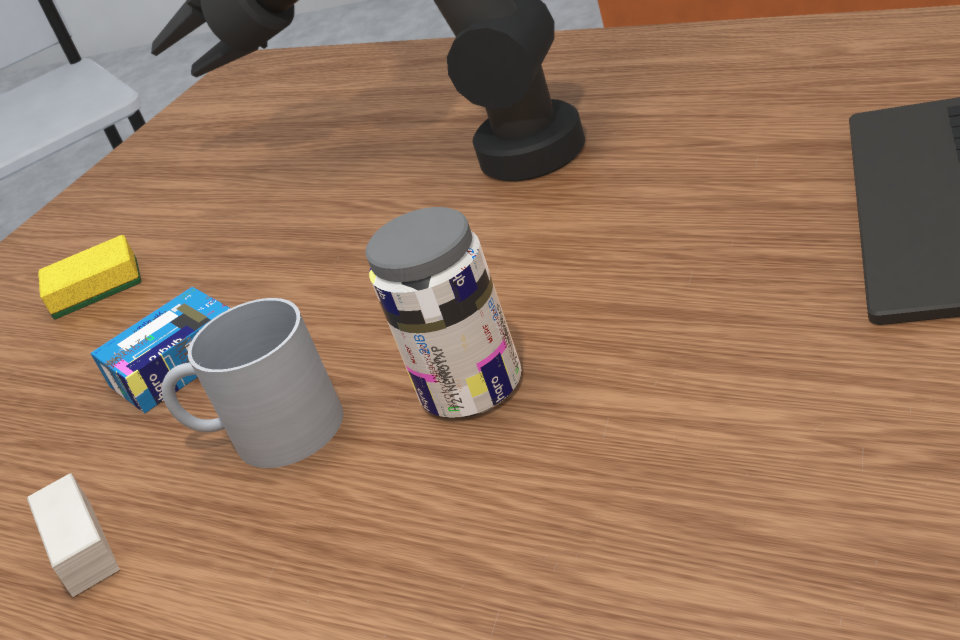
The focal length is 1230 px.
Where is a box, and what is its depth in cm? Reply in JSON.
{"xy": [155, 348], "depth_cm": 105.8}
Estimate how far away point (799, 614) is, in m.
0.698
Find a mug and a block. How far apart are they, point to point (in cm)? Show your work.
Mug: at (264, 392), depth: about 90.3 cm
Block: at (72, 535), depth: about 88.9 cm
Difference in the image plane: about 17.0 cm
Depth difference = 90.3 - 88.9 = 1.4 cm
Total distance = sqrt(difference in the image plane^2 + depth difference^2) = sqrt(17.0^2 + 1.4^2) = 17.1 cm
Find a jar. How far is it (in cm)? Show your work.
Pixel: (443, 312)
Edge pixels: (406, 213), (485, 411)
Span in pixels = sqrt((485 - 406)^2 + (411 - 213)^2) = 213 px
True span: about 15.7 cm
Distance = focal length * true span / span in pixels = 1230 * 15.7 / 213 = 90.7 cm
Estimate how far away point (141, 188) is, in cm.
144.6
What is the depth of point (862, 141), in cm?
106.1
